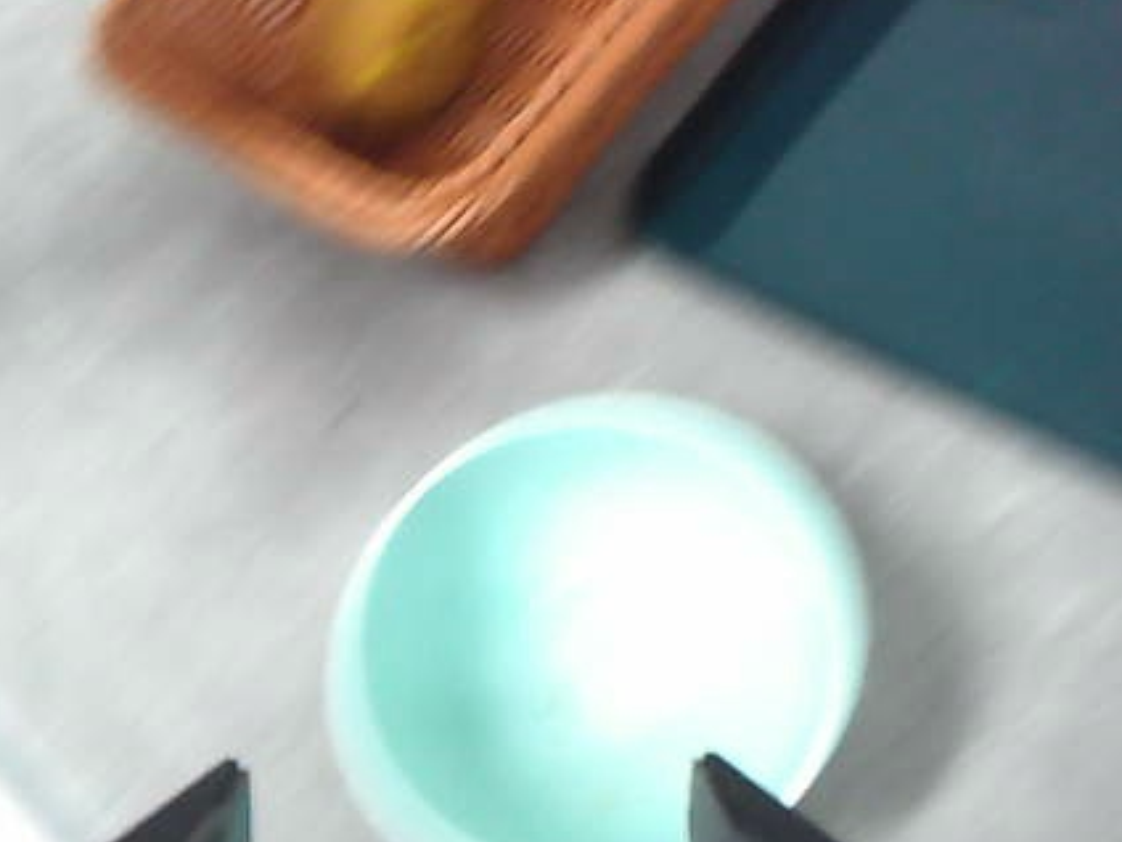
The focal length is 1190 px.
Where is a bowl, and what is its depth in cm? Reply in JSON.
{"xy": [599, 647], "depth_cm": 32.7}
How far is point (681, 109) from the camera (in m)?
0.396
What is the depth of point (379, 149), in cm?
41.7
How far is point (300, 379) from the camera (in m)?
0.402
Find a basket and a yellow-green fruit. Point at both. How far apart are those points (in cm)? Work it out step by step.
Basket: pixel (498, 144), depth ≈ 33.2 cm
Yellow-green fruit: pixel (387, 17), depth ≈ 37.9 cm
Difference in the image plane ≈ 6.4 cm
Depth difference = 37.9 - 33.2 = 4.7 cm
Total distance = √(difference in the image plane² + depth difference²) = √(6.4² + 4.7²) = 7.9 cm
